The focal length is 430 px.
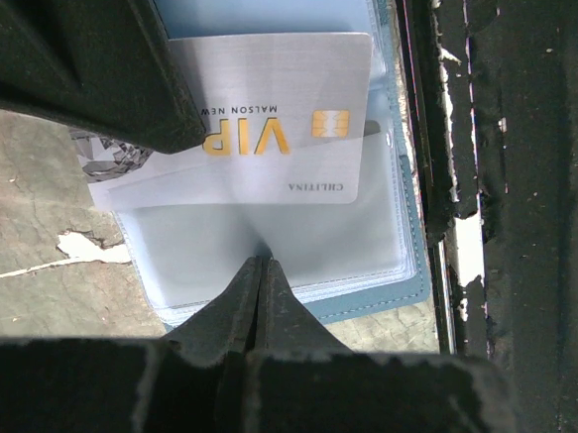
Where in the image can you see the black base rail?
(547, 215)

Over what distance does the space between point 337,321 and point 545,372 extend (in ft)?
0.320

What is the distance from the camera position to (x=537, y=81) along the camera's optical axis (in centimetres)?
14.4

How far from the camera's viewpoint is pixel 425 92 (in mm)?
145

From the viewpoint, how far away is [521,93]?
5.73 inches

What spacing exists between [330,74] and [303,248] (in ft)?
0.196

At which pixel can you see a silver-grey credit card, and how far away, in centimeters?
(299,81), 12.6 centimeters

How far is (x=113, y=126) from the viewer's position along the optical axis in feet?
0.355

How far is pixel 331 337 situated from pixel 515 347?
0.139 metres

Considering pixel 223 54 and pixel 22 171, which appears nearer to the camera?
pixel 223 54

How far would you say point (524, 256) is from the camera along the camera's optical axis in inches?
6.61

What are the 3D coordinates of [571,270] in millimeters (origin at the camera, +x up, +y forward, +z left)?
(-22, 171, -113)

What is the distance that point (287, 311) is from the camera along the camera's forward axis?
0.312ft

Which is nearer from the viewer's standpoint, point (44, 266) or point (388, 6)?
point (388, 6)

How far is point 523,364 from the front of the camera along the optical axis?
0.611 ft

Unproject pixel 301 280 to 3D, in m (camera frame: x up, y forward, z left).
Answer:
(-0.024, 0.159, -0.005)

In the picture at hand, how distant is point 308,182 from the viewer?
0.462 feet

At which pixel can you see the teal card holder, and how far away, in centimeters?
[382,296], 16.9 centimeters

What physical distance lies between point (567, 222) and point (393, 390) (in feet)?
0.541

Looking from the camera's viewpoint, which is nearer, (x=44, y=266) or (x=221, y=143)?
(x=221, y=143)
